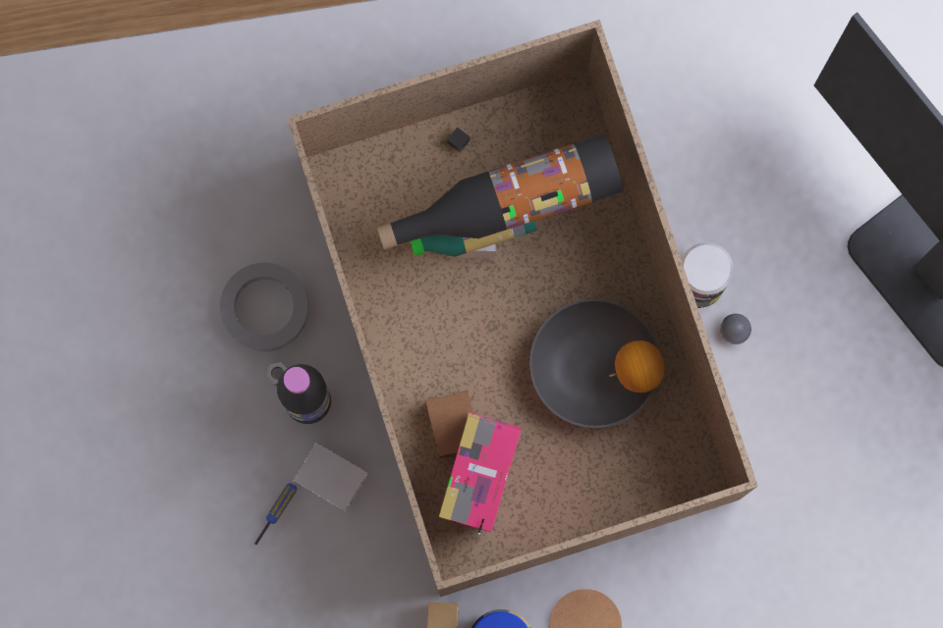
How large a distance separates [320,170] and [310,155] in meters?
0.023

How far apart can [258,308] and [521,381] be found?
34.9 centimetres

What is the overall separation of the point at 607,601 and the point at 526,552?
12.0 cm

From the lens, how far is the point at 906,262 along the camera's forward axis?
3.454 m

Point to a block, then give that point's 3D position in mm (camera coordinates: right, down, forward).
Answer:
(458, 139), at (-17, -224, 3462)

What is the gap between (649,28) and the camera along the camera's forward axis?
350.8 cm

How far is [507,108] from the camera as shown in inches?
137.40

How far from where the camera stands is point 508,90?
136.79 inches

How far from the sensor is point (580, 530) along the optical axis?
3.412 m

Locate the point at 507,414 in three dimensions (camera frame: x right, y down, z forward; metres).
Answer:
(0.046, 0.128, 3.433)

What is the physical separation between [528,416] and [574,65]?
45.4 centimetres

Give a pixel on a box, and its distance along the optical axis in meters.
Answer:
[449,421], 3.399 meters

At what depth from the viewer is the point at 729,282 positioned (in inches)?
131.54

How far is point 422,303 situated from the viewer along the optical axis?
11.330 feet

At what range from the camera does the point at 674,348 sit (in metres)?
3.445

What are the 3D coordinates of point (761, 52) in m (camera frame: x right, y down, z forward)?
(0.378, -0.341, 3.504)
